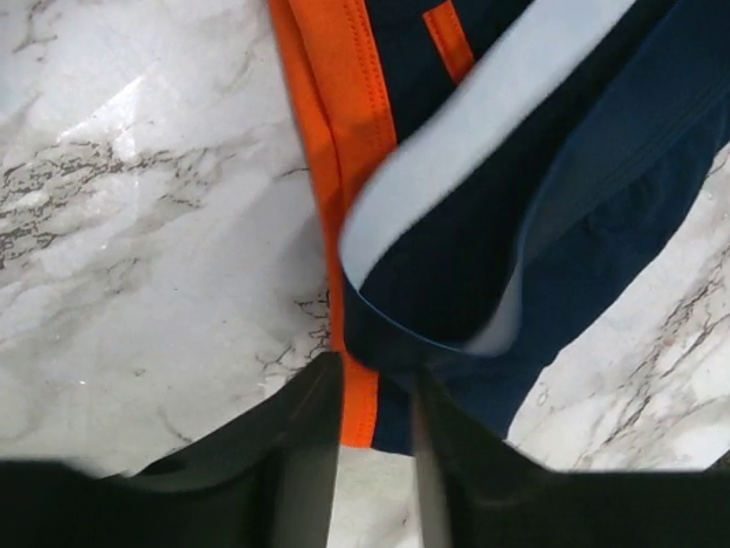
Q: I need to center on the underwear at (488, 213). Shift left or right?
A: Compared with the jaws, the underwear at (488, 213) is off to the right.
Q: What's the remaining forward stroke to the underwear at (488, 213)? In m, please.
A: The gripper's remaining advance to be level with the underwear at (488, 213) is 0.058 metres.
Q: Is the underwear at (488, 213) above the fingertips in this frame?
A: Yes.
